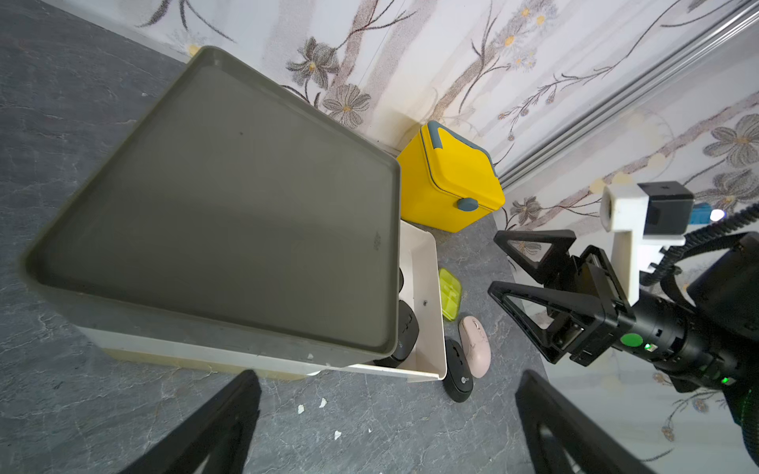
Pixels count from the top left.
How far forward along the tool axis does the black mouse at pixel column 457, row 382 sit relative to the gripper's fingertips? -> About 24.2 cm.
Which side of the fingers is the black mouse at pixel column 457, row 382 on, and how far over? -> 12.6 cm to the right.
